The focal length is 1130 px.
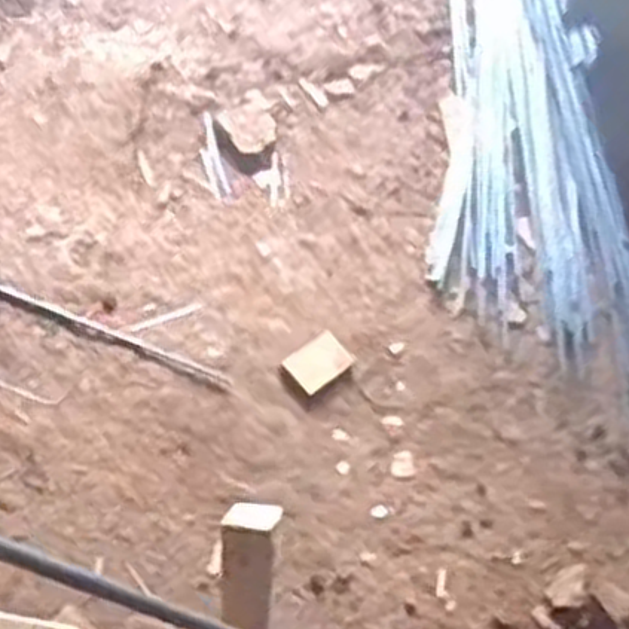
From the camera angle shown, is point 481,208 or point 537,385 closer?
point 537,385

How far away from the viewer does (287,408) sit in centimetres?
175.1

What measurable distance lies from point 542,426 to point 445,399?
154 millimetres

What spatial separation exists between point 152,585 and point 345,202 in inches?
30.14

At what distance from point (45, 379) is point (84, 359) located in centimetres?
6.8

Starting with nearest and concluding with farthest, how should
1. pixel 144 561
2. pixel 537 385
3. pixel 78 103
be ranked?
pixel 144 561, pixel 537 385, pixel 78 103

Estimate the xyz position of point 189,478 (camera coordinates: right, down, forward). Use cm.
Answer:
(-18.6, 24.4, 167.5)

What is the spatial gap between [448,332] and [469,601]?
17.74 inches

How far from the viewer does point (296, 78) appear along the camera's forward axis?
2151 mm

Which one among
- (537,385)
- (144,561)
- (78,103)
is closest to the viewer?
(144,561)

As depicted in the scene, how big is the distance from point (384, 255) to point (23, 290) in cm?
60.9

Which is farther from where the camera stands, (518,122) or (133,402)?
(518,122)

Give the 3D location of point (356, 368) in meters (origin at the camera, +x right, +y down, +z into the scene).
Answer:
(0.066, 0.086, 1.815)

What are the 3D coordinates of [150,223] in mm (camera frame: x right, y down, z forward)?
(-268, -148, 1866)

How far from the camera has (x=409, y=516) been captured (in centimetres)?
169.6

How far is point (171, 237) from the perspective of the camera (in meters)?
1.852

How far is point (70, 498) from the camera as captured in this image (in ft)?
5.317

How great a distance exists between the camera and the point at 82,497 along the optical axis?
1.622 m

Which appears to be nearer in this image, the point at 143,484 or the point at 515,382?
the point at 143,484

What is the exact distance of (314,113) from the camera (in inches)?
82.90

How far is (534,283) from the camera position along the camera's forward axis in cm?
190.0

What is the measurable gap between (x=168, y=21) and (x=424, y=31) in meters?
0.503

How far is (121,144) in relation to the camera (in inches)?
77.37
